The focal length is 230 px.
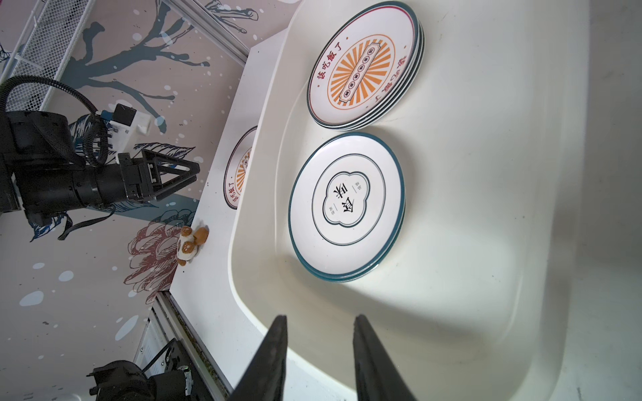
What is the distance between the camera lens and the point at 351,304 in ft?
0.89

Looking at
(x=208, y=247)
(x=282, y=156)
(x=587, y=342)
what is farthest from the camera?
(x=208, y=247)

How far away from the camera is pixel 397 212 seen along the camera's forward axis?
242 mm

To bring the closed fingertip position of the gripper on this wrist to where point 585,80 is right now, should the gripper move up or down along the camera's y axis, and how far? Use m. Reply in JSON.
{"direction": "up", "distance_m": 0.111}

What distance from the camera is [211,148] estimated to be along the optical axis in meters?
0.72

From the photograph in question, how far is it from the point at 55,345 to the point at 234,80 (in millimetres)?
791

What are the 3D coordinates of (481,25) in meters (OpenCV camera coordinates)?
(0.184, -0.182, 0.256)

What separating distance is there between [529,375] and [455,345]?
9.4 centimetres

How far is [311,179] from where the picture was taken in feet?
1.15

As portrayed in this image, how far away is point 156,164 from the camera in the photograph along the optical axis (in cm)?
34.4

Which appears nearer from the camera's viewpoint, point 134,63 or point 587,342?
point 587,342

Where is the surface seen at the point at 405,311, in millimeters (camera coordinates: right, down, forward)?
(88, 110, 232)

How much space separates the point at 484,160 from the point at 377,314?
18.6cm

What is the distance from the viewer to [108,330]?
1.942 feet

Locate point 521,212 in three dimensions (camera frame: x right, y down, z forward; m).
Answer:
(0.171, 0.012, 0.191)

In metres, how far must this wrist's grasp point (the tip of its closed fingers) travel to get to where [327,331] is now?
0.18

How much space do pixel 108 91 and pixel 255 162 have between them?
1.601 ft

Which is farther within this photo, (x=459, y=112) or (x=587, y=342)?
(x=459, y=112)

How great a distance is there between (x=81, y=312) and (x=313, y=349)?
0.68 meters

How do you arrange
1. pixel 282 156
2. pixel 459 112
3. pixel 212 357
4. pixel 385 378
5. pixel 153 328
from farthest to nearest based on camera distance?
pixel 153 328, pixel 212 357, pixel 282 156, pixel 459 112, pixel 385 378

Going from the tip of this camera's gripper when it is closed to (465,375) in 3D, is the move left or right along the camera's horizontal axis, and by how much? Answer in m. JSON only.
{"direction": "right", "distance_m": 0.113}

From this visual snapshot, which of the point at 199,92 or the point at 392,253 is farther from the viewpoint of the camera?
the point at 199,92

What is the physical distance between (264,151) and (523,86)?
12.24 inches

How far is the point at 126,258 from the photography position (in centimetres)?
59.9

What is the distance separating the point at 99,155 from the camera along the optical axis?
1.100 ft

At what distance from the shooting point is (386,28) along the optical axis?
31.6 centimetres

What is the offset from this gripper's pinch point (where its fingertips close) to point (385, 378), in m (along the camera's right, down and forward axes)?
(0.019, -0.003, -0.032)
